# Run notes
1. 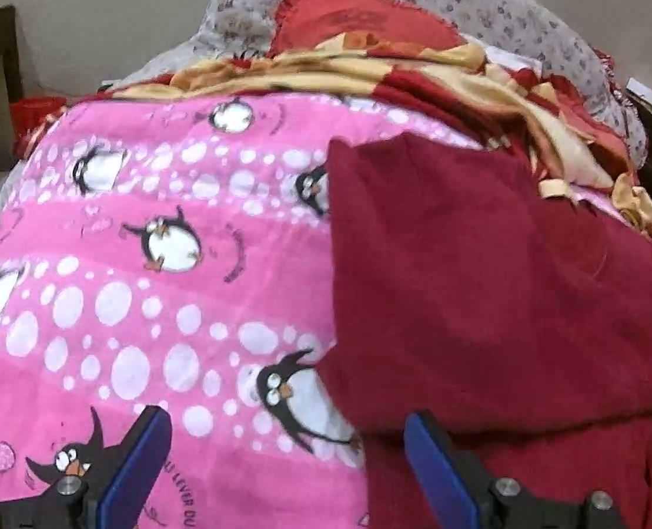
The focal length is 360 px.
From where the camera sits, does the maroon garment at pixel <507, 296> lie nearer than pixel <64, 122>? yes
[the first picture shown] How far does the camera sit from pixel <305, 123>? 26.8 centimetres
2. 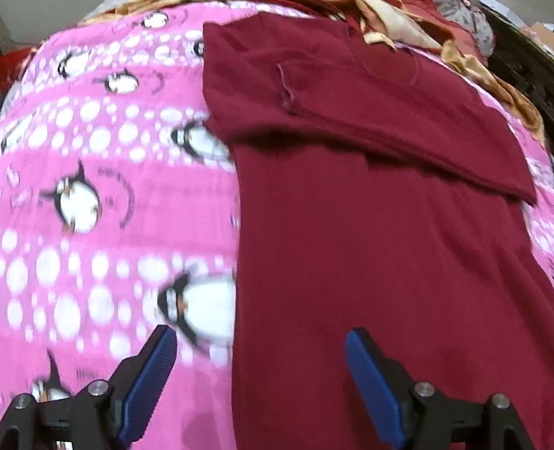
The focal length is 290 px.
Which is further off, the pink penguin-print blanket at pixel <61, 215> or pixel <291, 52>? pixel <291, 52>
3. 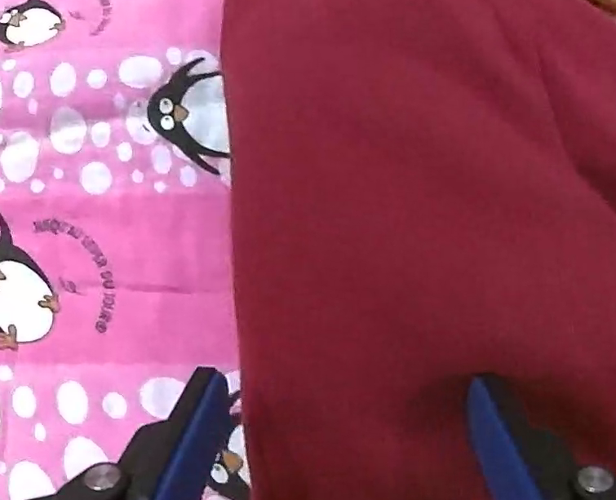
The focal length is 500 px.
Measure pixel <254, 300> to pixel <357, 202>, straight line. 3.7 centimetres
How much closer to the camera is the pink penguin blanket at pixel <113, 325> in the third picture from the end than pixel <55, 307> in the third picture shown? 2.7 centimetres
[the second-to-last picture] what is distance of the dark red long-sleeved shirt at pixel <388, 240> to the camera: 19.7 centimetres
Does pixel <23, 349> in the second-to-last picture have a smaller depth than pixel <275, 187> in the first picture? yes
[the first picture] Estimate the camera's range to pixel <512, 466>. 13.8 centimetres
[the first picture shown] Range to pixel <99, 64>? 101.8 centimetres
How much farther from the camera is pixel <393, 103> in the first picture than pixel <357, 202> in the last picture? 18.7 centimetres
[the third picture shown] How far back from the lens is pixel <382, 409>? 11.6 centimetres
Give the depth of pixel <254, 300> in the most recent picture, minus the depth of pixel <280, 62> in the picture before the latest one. -12.6 centimetres
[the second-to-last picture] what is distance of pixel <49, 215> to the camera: 15.0 centimetres
